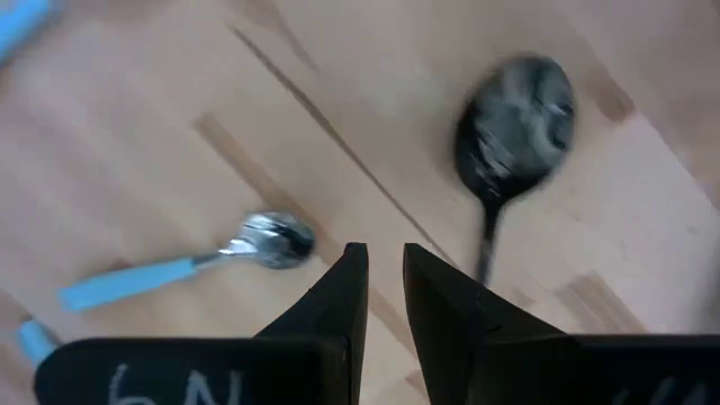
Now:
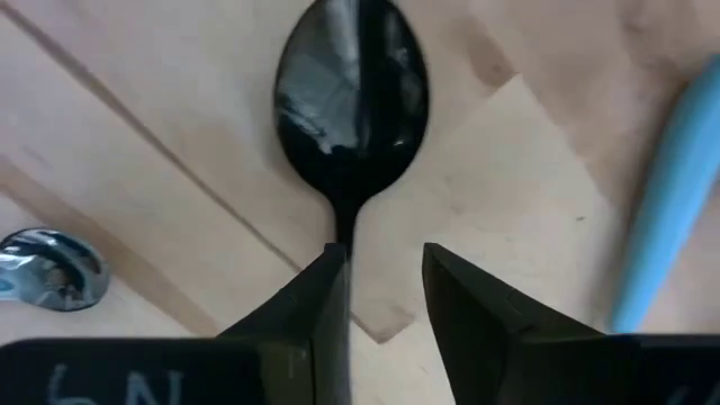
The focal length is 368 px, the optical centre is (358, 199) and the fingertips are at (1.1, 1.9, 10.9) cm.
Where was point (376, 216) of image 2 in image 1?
[513, 218]
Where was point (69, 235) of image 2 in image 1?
[283, 216]
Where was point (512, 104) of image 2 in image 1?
[632, 135]
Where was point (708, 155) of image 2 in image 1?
out of view
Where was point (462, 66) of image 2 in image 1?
[591, 104]
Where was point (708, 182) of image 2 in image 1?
out of view
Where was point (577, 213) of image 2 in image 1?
[690, 225]
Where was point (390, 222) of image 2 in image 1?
[524, 223]
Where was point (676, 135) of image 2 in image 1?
out of view
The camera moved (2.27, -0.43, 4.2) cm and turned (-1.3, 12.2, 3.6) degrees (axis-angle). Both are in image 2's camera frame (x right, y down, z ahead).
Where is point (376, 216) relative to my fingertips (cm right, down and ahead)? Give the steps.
In image 1: (513, 218)
Lens distortion: small
With the camera's turn undone = (513, 218) rotated by (1.3, -12.2, -3.6) degrees = (428, 202)
Disparity in x = 428 - 376 = 52 px
Pixels from centre = 428 - 358 = 70 px
Depth = (focal length · move right - pixels from centre · move ahead) / disparity = (368 · 2.27 - 70 · 4.2) / 52 = (835.36 - 294) / 52 = 541.36 / 52 = 10.4 cm
Right of the camera = (x - centre x) · depth / focal length = (376 - 358) · 10.4 / 368 = 0.5 cm
Down from the camera = (y - centre y) · depth / focal length = (216 - 199) · 10.4 / 368 = 0.5 cm
From the fingertips = (right, down, depth) - fingertips = (0.5, 0.5, 10.4) - (1.1, 1.9, 10.9) = (-0.6, -1.4, -0.5) cm
Between the fingers? maybe
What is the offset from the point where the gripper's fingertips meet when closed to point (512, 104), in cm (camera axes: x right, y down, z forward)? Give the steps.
In image 1: (632, 135)
Lens distortion: small
With the camera's turn undone = (632, 135) rotated by (1.3, -12.2, -3.6) degrees = (522, 122)
Disparity in y = 122 - 104 = 18 px
Pixels from centre = 122 - 199 = -77 px
Depth = (focal length · move down - pixels from centre · move ahead) / disparity = (368 · (-0.43) - (-77) · 4.2) / 18 = (-158.24 - (-323.4)) / 18 = 165.16 / 18 = 9.2 cm
Right of the camera = (x - centre x) · depth / focal length = (512 - 358) · 9.2 / 368 = 3.9 cm
Down from the camera = (y - centre y) · depth / focal length = (104 - 199) · 9.2 / 368 = -2.4 cm
From the fingertips = (right, down, depth) - fingertips = (3.9, -2.4, 9.2) - (1.1, 1.9, 10.9) = (2.8, -4.3, -1.7) cm
Between the fingers? no
